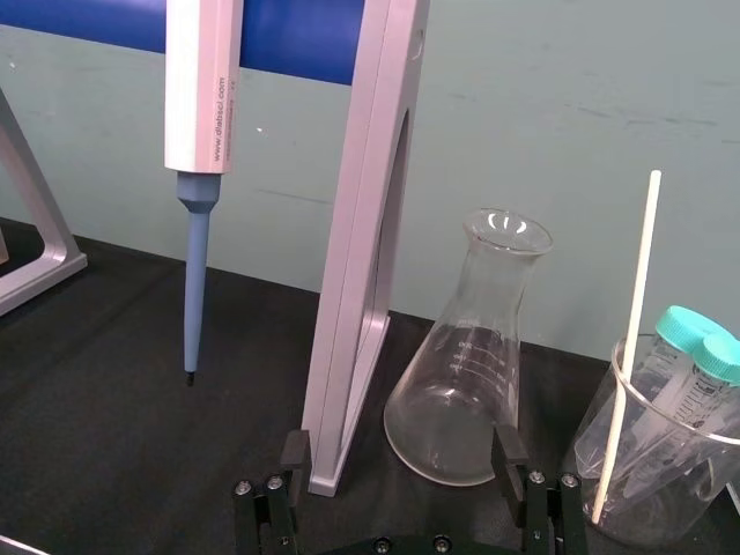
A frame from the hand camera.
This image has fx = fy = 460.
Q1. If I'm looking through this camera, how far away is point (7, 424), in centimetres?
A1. 26.6 centimetres or so.

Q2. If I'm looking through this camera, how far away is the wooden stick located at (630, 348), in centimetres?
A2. 23.4 centimetres or so.

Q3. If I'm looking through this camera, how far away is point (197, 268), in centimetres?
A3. 21.0 centimetres or so.

